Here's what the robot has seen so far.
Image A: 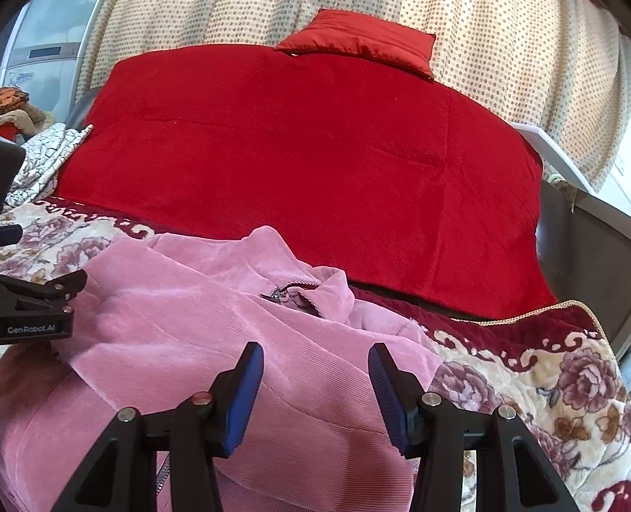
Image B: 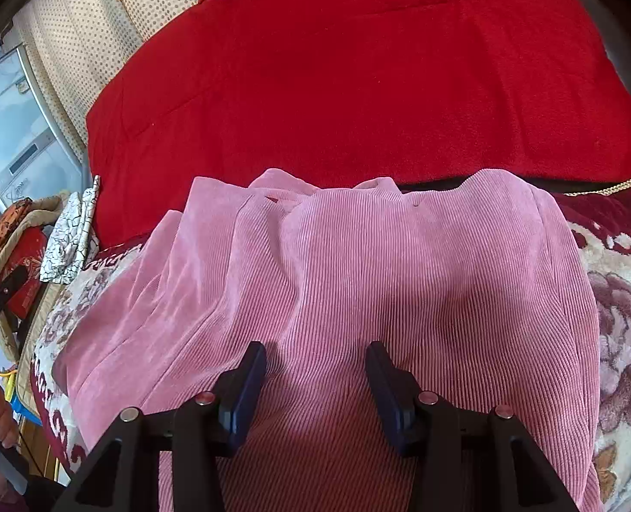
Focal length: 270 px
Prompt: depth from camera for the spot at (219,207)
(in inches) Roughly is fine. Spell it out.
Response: seven inches

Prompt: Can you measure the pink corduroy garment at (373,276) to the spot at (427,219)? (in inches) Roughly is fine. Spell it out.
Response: two inches

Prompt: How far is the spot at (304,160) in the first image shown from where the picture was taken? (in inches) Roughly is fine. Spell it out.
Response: nineteen inches

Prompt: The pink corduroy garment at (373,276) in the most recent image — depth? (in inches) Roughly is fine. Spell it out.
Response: five inches

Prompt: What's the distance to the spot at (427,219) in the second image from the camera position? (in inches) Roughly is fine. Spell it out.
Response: six inches

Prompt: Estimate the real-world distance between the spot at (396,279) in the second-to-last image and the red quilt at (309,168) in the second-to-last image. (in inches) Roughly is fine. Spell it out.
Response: ten inches

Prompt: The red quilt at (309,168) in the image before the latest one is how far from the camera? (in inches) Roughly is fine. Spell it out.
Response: nineteen inches

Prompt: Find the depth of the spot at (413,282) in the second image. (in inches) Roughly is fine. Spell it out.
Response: five inches

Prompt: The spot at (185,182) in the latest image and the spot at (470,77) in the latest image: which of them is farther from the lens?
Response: the spot at (185,182) in the latest image

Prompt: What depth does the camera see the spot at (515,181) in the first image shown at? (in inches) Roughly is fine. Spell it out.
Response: nineteen inches

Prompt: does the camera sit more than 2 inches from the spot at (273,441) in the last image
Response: yes

